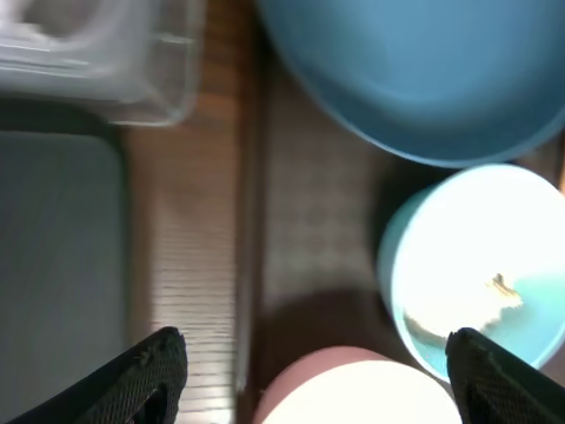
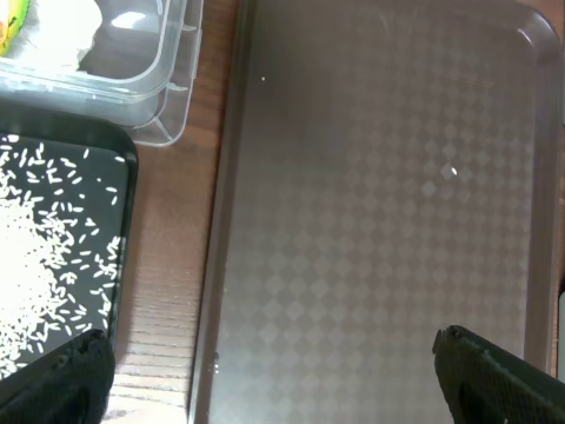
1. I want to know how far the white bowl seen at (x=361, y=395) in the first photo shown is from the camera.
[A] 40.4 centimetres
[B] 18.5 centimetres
B
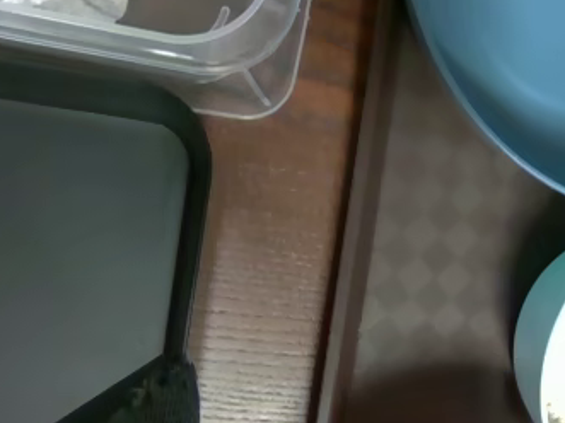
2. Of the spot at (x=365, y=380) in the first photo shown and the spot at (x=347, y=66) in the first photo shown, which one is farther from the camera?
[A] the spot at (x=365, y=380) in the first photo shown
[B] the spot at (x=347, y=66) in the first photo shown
B
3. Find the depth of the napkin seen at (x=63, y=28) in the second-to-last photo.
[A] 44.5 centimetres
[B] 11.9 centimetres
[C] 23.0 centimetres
C
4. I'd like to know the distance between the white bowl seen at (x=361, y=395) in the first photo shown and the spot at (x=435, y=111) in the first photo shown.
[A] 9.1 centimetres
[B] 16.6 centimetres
B
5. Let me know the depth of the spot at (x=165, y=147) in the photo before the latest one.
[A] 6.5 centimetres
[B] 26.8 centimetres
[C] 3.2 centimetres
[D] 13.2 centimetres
B
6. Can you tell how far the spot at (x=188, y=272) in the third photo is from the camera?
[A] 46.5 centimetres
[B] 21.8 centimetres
B
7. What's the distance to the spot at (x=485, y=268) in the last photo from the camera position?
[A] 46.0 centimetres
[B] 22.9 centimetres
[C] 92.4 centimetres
B
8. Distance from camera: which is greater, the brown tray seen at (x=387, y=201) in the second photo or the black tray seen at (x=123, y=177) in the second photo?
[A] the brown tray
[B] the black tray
A
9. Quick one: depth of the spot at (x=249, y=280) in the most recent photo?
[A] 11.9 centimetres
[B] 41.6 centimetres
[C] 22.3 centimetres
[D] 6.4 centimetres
C
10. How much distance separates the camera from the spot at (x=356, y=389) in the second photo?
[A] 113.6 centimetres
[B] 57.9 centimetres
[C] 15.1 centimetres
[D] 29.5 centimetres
D
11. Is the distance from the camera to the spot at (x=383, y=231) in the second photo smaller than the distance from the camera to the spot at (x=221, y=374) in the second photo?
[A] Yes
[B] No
B
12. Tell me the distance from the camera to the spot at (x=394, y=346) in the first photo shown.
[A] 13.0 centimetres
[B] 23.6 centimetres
B
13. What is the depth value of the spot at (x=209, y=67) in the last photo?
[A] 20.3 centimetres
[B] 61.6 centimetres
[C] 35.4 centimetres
A
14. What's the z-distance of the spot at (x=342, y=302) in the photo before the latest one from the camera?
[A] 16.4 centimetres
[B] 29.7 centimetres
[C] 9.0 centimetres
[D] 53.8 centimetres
B
